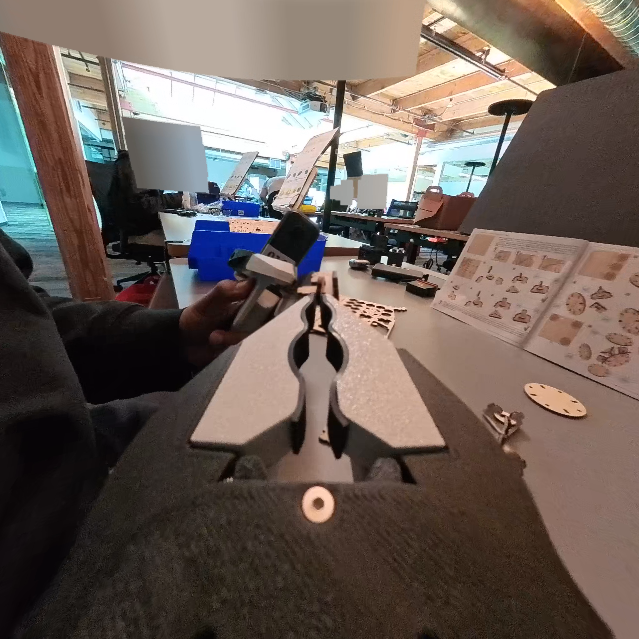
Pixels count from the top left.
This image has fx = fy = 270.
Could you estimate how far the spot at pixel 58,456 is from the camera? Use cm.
roughly 16.3 centimetres
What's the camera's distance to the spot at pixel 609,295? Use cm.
roughly 34.3 centimetres
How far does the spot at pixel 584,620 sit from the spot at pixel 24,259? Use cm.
roughly 37.0 centimetres
